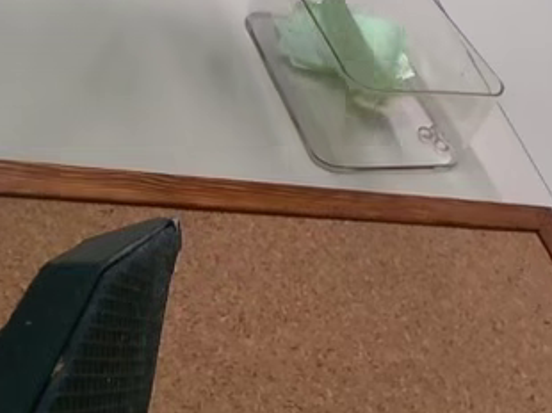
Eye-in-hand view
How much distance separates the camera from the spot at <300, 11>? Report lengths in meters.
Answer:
About 0.432 meters.
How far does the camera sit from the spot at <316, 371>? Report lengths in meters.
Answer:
About 0.256 meters.
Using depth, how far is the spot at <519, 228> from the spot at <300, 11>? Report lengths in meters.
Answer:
About 0.191 meters.
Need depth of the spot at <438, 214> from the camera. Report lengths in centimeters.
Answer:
About 33.8 centimeters.
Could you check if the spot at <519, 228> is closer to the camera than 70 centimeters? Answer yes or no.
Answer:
Yes.
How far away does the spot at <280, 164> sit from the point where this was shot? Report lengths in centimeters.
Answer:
About 35.3 centimeters.
